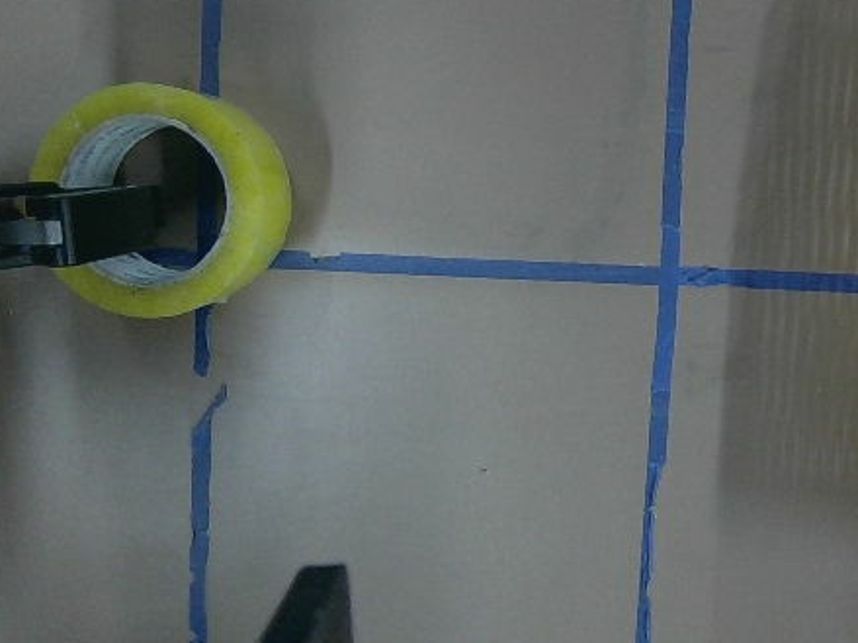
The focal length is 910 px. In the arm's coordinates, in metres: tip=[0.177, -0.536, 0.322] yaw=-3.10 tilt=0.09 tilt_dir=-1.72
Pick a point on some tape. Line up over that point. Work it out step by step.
Tape: pixel (83, 153)
Spot straight below the gripper: (571, 356)
Offset right in the image ≈ -0.231 m
Offset up in the image ≈ 0.108 m
Image right, in the arm's axes = (cos(yaw), sin(yaw)) = (cos(-3.10), sin(-3.10)) = (-0.999, -0.042)
Image up, in the arm's axes = (-sin(yaw), cos(yaw)) = (0.042, -0.999)
Move = offset right · image right + offset up · image up = -0.231 · (-0.999, -0.042) + 0.108 · (0.042, -0.999) = (0.235, -0.098) m
New position = tip + move = (0.177, -0.536) + (0.235, -0.098) = (0.412, -0.634) m
Length of the move = √(0.235² + (-0.098)²) = 0.255 m
Lined up before moving (within 0.02 m)? 0.255 ≥ 0.02, so no
